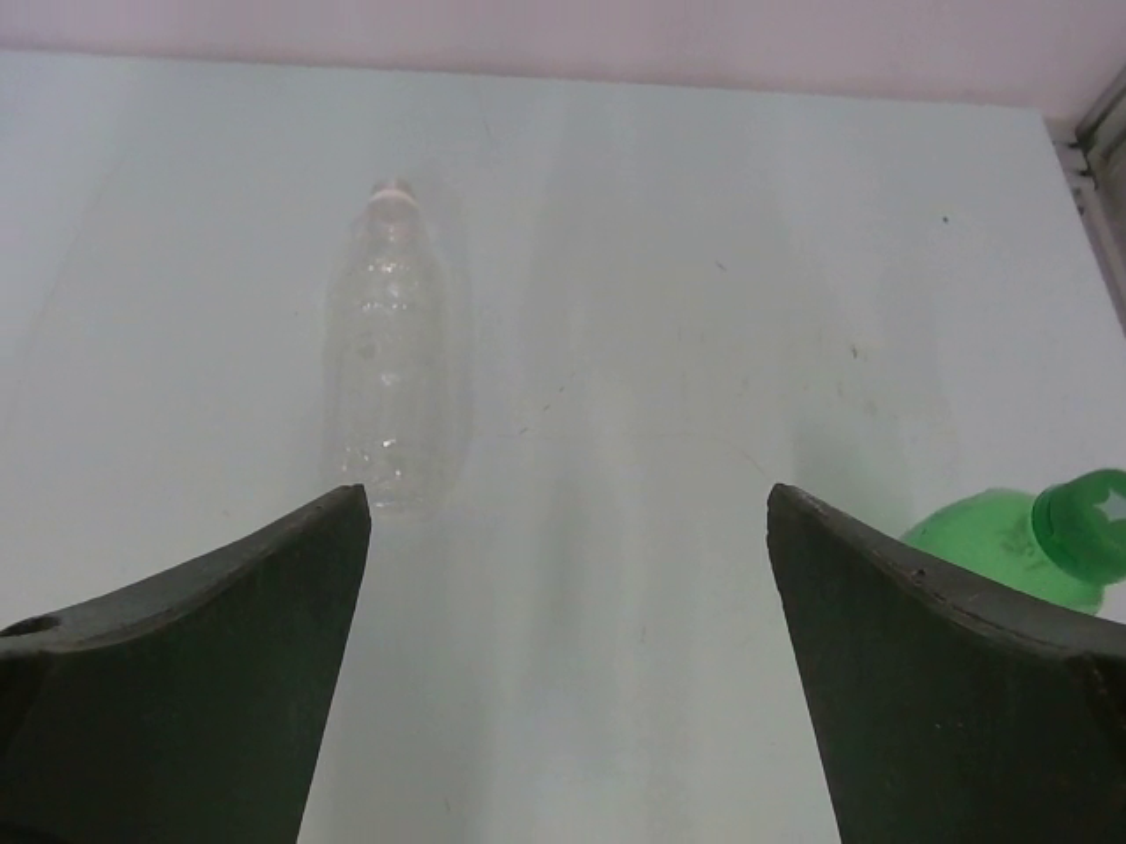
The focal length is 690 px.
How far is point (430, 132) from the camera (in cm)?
49.4
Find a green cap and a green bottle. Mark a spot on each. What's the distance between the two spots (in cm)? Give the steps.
Green cap: at (1077, 514), depth: about 20.3 cm
Green bottle: at (1052, 544), depth: about 21.1 cm
Gap in the image plane: about 1.0 cm
Depth gap = 21.1 - 20.3 = 0.8 cm
Distance = sqrt(gap in the image plane^2 + depth gap^2) = sqrt(1.0^2 + 0.8^2) = 1.3 cm
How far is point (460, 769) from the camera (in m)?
0.305
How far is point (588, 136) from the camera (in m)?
0.495
